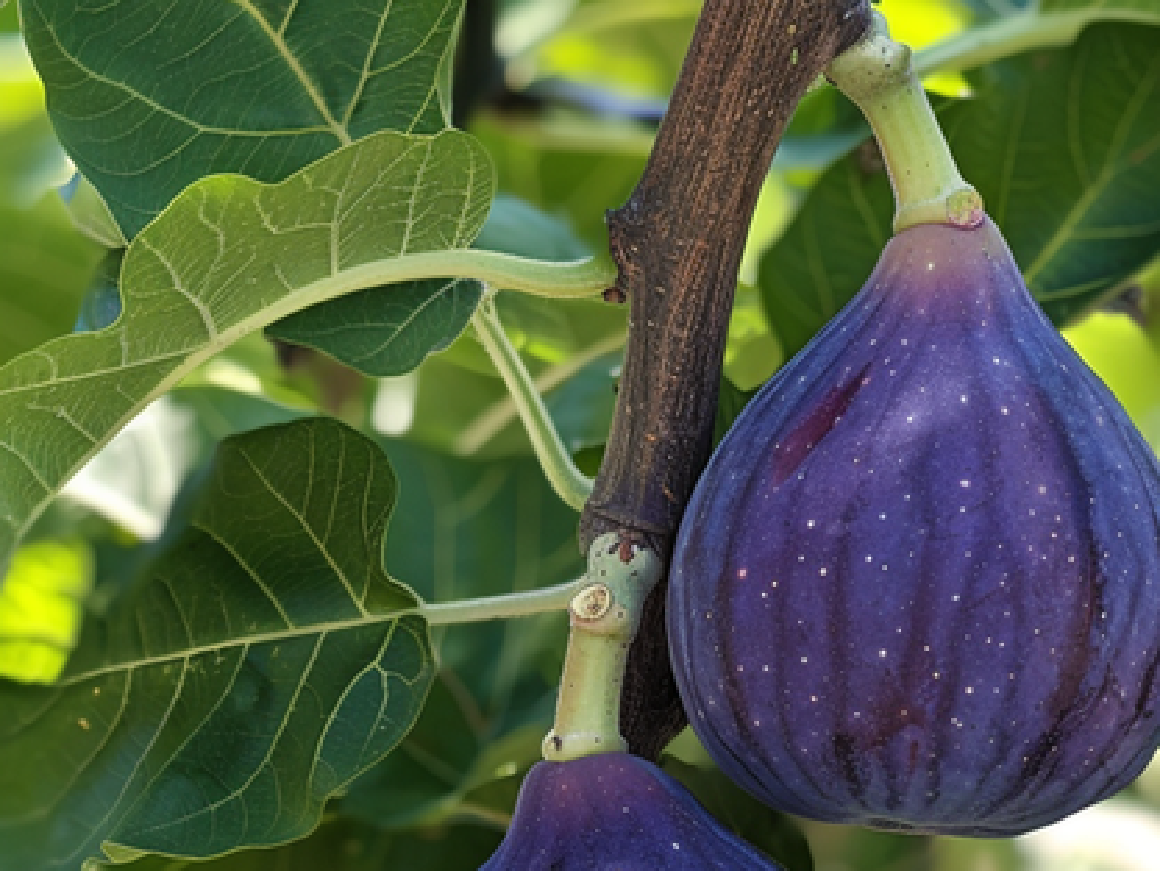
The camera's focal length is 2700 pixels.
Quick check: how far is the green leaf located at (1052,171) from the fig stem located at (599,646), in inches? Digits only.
4

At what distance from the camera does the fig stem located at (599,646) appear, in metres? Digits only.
0.23

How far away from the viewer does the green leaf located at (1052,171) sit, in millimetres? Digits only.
297

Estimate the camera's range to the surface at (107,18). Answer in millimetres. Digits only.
245

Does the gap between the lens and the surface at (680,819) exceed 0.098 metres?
Yes.

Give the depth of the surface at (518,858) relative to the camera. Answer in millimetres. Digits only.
230

